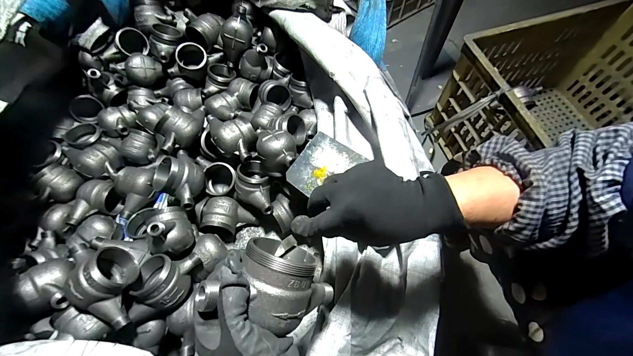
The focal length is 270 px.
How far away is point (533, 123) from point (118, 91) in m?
1.039

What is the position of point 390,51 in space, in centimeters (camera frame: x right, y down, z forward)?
(28.7, -49.4, 106.3)

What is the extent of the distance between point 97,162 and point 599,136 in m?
0.919

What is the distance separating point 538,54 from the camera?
798 millimetres

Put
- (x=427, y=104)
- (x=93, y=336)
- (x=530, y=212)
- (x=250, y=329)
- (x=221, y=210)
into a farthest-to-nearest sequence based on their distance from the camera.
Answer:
1. (x=427, y=104)
2. (x=221, y=210)
3. (x=93, y=336)
4. (x=530, y=212)
5. (x=250, y=329)

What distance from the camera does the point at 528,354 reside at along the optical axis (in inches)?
13.85

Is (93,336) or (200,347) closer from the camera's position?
(200,347)

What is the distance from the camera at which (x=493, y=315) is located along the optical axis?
66.9 centimetres

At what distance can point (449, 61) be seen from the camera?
104.5cm

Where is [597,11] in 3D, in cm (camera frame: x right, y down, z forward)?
(71.1, -42.2, 69.1)

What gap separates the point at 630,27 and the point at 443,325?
0.932 meters

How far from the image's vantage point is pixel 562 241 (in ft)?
0.887

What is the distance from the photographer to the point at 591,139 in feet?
0.875

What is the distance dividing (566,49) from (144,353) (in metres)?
1.237

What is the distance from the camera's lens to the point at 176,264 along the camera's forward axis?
1.713 ft

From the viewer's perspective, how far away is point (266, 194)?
609mm

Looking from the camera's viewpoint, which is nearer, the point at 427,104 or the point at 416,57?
the point at 427,104

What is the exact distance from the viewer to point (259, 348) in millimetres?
221

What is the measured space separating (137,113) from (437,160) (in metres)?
0.892

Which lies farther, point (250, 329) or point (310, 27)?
point (310, 27)

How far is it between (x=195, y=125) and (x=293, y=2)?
15.96 inches

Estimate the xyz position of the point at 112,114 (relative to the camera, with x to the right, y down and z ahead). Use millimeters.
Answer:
(-544, -169, 728)

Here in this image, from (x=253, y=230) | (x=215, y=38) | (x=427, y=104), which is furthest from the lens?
(x=427, y=104)
